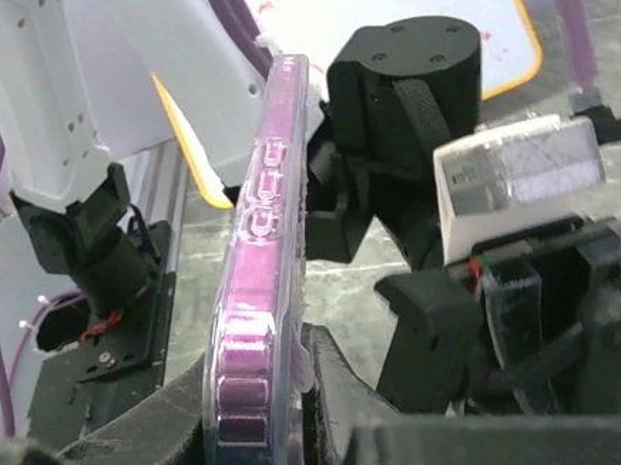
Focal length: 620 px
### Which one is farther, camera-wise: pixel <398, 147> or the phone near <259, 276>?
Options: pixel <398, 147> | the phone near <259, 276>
pixel <398, 147>

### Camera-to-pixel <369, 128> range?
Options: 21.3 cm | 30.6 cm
30.6 cm

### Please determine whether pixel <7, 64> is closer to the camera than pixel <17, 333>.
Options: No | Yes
Yes

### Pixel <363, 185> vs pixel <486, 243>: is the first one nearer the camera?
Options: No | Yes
No

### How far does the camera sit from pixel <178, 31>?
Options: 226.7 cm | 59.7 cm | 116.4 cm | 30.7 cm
30.7 cm

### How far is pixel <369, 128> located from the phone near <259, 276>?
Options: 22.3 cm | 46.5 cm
22.3 cm

